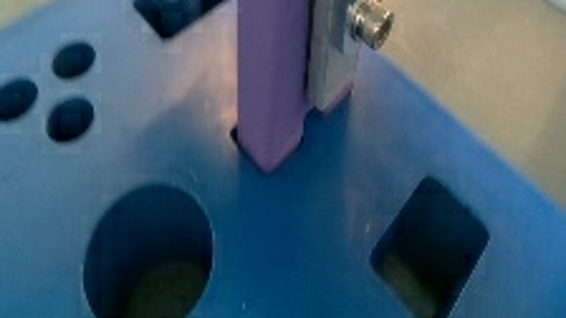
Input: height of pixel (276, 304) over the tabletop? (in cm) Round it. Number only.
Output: 5
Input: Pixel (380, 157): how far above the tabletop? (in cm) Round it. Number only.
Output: 5
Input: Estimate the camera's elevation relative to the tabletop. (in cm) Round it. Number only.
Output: 18
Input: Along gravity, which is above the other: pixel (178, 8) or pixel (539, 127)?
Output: pixel (178, 8)
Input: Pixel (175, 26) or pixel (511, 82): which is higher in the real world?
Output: pixel (175, 26)
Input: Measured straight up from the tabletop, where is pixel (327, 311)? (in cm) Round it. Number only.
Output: 5
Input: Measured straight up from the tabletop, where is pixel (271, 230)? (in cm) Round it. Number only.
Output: 5
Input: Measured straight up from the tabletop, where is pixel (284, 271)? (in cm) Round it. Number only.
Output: 5
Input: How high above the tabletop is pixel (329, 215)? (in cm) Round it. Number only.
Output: 5
